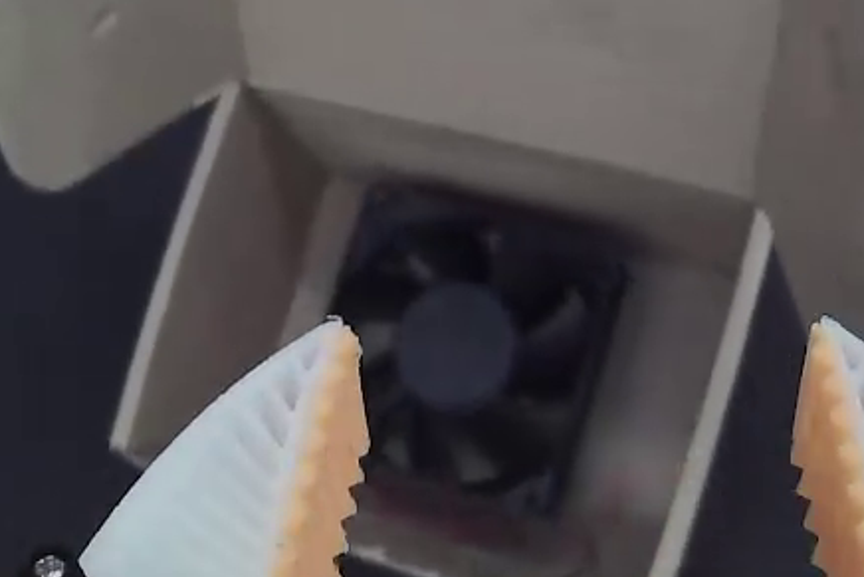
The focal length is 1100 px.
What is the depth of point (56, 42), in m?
0.258
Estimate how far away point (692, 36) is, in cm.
27.2
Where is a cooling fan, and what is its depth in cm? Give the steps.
Pixel: (464, 351)
Edges: (440, 491), (496, 209)
Apparent size = √((496 − 440)² + (491 − 209)²) = 288 px
Actual size ≈ 10.1 cm
Distance from the camera = focal length × actual size / apparent size = 1100 × 10.1 / 288 = 38.6 cm
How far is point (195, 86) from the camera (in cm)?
31.1
